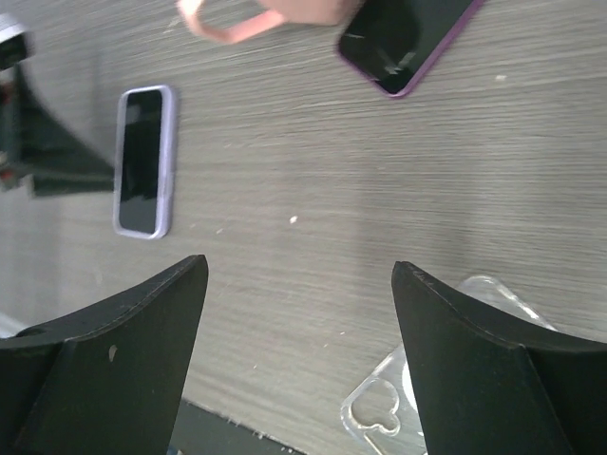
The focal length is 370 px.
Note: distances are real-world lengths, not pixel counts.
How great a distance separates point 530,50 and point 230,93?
0.757ft

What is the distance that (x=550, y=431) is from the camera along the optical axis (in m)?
0.060

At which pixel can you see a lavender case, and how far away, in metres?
[143,161], 0.373 metres

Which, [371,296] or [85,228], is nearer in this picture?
[371,296]

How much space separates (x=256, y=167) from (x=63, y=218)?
12.23 inches

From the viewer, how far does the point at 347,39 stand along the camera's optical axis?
10.57 inches

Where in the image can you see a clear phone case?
(407, 423)

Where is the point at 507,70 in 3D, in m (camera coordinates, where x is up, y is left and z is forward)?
(0.095, -0.124, 0.224)

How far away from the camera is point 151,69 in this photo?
383 millimetres

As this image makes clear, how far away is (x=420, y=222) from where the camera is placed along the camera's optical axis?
0.825ft

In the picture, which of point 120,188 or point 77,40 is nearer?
point 120,188

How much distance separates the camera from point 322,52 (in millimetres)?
285

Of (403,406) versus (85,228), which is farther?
(85,228)

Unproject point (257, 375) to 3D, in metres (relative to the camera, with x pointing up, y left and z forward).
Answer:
(-0.129, 0.040, 0.322)

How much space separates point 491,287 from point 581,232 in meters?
0.057

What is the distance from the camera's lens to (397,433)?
0.859 feet

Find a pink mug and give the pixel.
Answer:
(311, 8)

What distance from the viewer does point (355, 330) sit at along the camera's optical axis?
0.907 feet

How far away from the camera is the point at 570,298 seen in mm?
210

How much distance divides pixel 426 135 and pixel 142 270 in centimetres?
31.2
